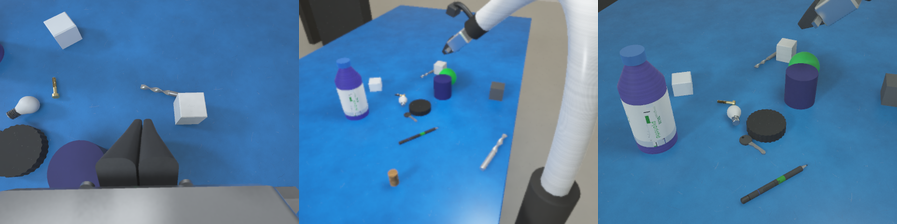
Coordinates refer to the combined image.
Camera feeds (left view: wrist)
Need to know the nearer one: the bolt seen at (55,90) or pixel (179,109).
pixel (179,109)
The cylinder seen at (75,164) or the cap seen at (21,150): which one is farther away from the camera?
cap
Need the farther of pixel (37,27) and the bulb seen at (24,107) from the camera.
pixel (37,27)
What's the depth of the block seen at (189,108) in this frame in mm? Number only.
195
